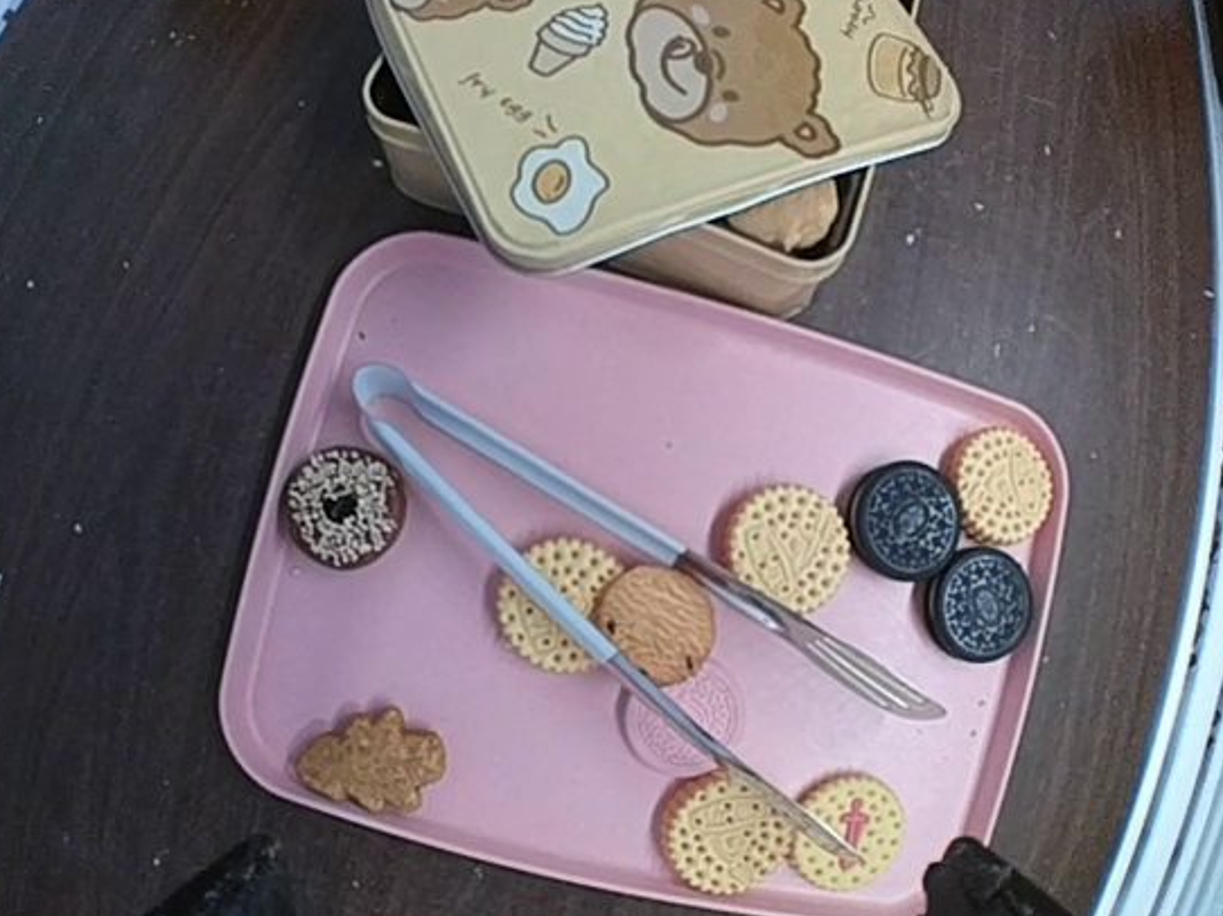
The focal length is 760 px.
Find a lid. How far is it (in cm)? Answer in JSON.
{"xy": [632, 91], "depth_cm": 22.9}
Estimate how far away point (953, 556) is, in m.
0.28
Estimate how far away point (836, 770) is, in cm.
27.1
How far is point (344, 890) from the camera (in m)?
0.26
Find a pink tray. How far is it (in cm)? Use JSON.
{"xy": [682, 402], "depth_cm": 28.2}
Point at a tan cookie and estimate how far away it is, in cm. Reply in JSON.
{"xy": [653, 610], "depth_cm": 25.9}
